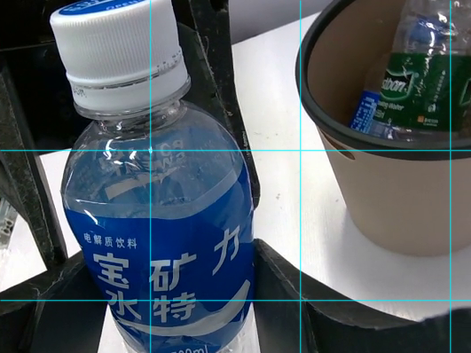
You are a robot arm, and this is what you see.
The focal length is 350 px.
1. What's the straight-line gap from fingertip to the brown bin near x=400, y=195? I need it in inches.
~8.4 in.
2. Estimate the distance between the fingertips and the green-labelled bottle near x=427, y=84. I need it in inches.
~9.2 in.
